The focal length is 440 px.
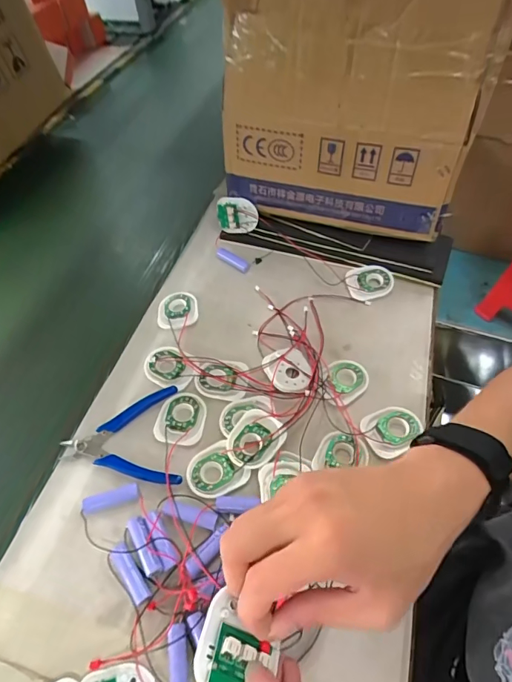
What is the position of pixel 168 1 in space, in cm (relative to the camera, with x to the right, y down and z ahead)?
(-23.1, -90.0, 117.1)

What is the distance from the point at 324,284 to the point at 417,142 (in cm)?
18.9

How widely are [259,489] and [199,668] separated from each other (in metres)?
0.181

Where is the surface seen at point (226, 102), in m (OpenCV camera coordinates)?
(-0.034, -0.275, 0.508)

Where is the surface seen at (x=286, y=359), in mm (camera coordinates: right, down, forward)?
(34, 20, 494)

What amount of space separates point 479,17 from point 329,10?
0.640 ft

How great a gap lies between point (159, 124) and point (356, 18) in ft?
3.144

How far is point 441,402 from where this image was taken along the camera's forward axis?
1.148 m

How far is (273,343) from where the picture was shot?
0.514 metres

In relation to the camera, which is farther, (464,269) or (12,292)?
(464,269)

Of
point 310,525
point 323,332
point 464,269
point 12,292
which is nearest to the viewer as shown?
point 310,525

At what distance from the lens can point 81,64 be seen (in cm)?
110.4

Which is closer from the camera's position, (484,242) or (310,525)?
(310,525)

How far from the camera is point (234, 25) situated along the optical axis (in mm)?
454

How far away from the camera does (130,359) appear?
0.499 m

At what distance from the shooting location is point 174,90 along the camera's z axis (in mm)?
1172

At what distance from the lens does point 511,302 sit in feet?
4.534

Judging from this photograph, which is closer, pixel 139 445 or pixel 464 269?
pixel 139 445

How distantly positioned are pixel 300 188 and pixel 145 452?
1.192ft

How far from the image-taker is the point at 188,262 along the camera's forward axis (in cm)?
60.2

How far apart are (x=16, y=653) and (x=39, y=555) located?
0.227ft

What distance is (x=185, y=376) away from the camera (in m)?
0.476

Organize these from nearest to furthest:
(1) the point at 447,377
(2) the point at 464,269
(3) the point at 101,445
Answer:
(3) the point at 101,445 < (1) the point at 447,377 < (2) the point at 464,269
